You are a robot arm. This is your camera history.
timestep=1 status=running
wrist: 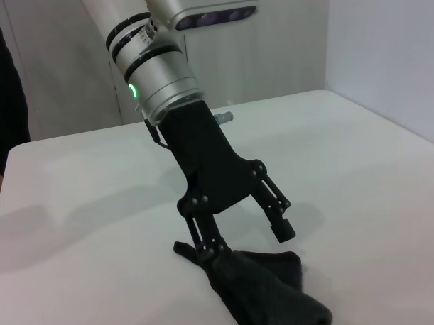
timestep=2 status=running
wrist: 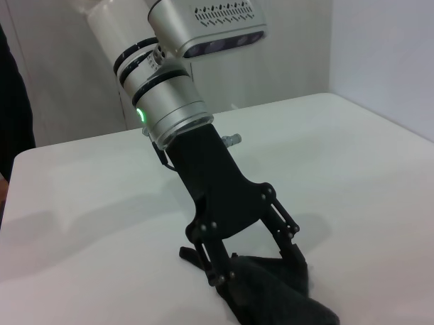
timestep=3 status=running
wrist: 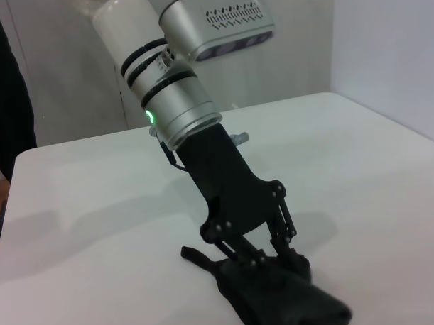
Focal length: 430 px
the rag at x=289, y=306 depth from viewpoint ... 0.333 meters.
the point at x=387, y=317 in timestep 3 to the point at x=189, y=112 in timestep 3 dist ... 0.230 meters.
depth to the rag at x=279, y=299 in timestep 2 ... 0.340 meters.
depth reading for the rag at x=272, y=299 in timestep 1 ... 0.339 meters.
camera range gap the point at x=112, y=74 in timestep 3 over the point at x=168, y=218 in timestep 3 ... 1.113 meters.
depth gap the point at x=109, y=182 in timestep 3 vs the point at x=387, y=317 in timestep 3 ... 0.244 meters.
